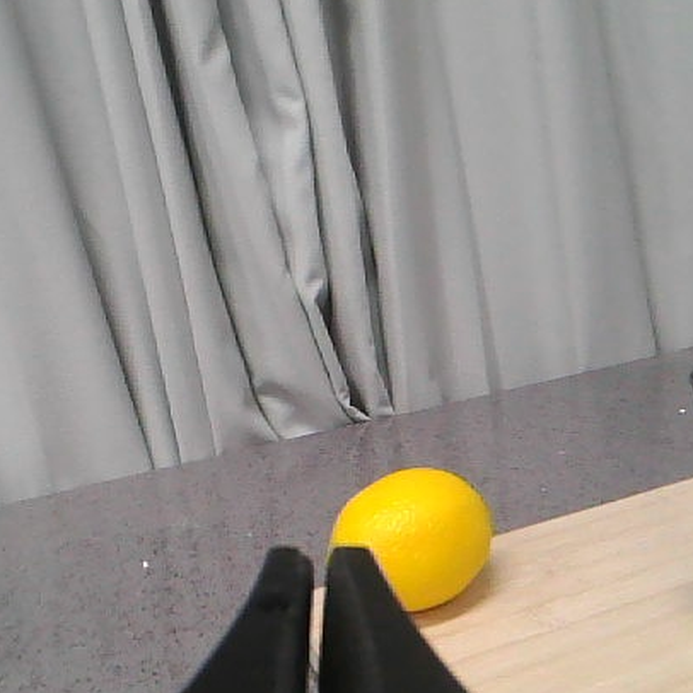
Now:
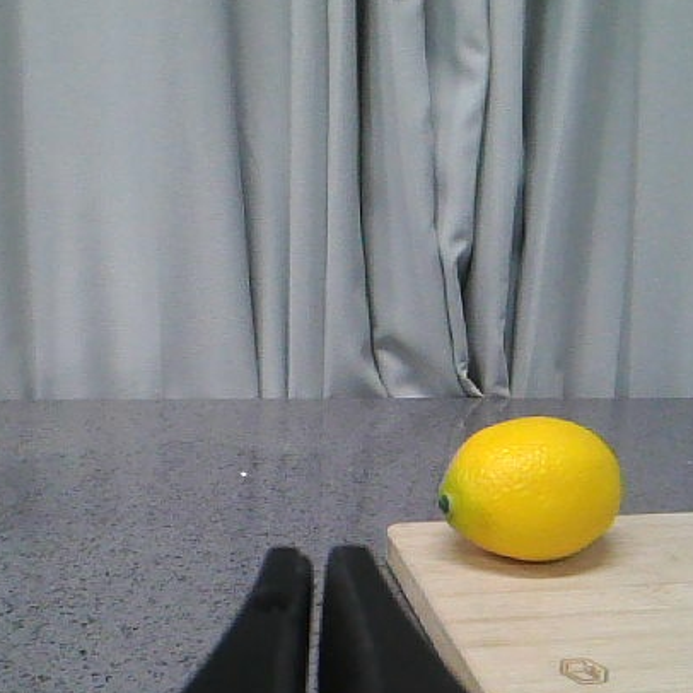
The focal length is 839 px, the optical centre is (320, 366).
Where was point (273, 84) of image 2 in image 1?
[101, 162]
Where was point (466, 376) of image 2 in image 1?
[349, 404]
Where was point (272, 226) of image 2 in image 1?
[129, 299]
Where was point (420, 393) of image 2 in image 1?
[309, 429]
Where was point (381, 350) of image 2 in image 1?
[263, 396]
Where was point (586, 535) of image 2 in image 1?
[467, 573]
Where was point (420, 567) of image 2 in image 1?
hidden
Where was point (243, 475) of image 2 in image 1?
[145, 566]
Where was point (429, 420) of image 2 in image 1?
[320, 458]
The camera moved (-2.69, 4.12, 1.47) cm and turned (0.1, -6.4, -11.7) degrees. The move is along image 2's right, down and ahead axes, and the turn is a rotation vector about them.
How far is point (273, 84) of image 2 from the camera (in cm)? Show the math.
Match in image 1: (101, 162)
Lens distortion: small
Corrected for the turn = (101, 162) rotated by (-0.1, 6.4, 11.7) degrees = (243, 138)
Shift in y = 138 − 84 = 54 px
Pixels from centre = 138 − 366 = -228 px
Depth = (focal length × move down − pixels from centre × move ahead) ÷ shift = (839 × 4.12 − (-228) × 1.47) ÷ 54 = (3456.68 − (-335.16)) ÷ 54 = 3791.84 ÷ 54 = 70.2 cm
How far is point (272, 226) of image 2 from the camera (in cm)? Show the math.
Match in image 1: (129, 299)
Lens distortion: small
Corrected for the turn = (129, 299) rotated by (-0.1, 6.4, 11.7) degrees = (242, 274)
Shift in y = 274 − 226 = 48 px
Pixels from centre = 274 − 366 = -92 px
Depth = (focal length × move down − pixels from centre × move ahead) ÷ shift = (839 × 4.12 − (-92) × 1.47) ÷ 48 = (3456.68 − (-135.24)) ÷ 48 = 3591.92 ÷ 48 = 74.8 cm
